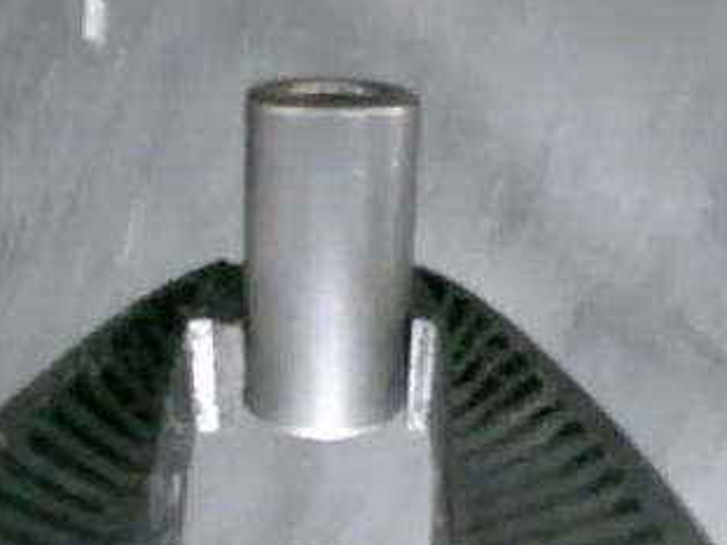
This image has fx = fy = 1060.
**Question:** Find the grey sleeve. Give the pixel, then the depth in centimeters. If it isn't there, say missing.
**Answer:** (330,207), 12 centimetres

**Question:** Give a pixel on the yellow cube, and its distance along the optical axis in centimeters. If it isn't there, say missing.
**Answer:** missing

